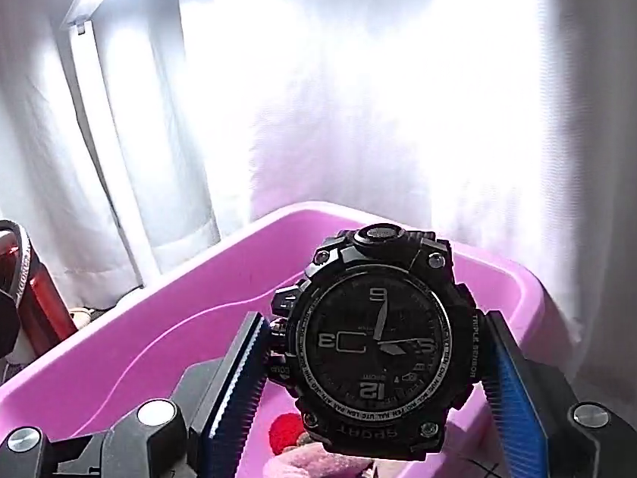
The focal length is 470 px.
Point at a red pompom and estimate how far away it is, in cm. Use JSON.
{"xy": [287, 429], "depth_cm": 38.4}
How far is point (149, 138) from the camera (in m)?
0.544
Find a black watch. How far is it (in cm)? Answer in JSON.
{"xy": [376, 336], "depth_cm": 11.0}
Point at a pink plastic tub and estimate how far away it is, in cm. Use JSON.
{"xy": [132, 356], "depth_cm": 31.7}
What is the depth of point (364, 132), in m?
0.418
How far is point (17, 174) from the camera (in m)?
0.486
